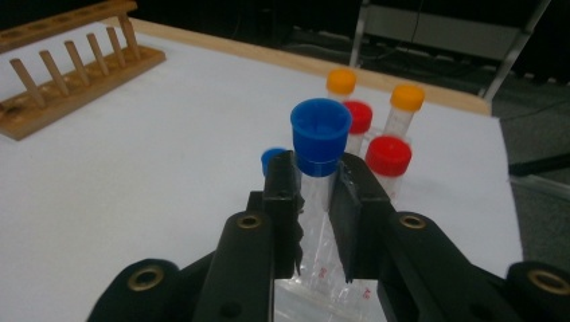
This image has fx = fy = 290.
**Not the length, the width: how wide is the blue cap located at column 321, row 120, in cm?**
1.3 cm

